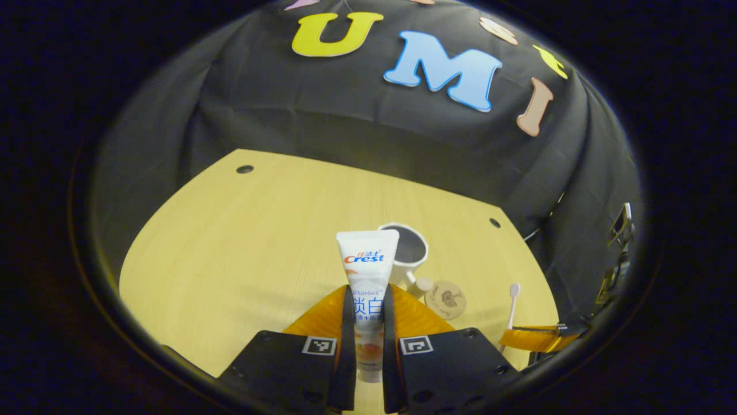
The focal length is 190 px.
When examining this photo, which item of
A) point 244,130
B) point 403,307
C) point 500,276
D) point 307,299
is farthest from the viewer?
point 244,130

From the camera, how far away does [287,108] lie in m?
0.509

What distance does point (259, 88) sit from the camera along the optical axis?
44.2cm

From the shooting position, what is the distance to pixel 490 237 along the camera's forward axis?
0.514m

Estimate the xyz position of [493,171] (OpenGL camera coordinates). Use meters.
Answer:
(0.508, 0.188, -0.605)

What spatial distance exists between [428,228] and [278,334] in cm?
45.8

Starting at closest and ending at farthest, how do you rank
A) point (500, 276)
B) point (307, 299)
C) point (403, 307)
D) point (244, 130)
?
1. point (403, 307)
2. point (307, 299)
3. point (500, 276)
4. point (244, 130)

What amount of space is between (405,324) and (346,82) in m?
0.653

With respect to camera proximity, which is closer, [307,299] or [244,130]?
[307,299]

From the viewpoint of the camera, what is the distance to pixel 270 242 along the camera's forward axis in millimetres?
319

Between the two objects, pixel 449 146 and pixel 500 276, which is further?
pixel 449 146

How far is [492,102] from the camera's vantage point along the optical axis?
42.7cm

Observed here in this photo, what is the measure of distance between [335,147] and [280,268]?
19.69 inches

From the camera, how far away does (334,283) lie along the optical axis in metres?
0.288

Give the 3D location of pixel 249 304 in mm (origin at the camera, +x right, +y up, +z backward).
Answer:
(-187, -163, -210)

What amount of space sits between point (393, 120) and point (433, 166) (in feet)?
0.783

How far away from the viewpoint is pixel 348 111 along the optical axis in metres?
0.522

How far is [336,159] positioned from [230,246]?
19.32 inches

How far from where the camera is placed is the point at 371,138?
584 millimetres

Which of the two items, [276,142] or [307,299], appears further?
[276,142]

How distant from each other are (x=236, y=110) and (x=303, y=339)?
33.88 inches

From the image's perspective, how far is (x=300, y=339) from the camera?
63mm

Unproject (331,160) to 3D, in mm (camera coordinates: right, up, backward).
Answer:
(-137, 217, -646)
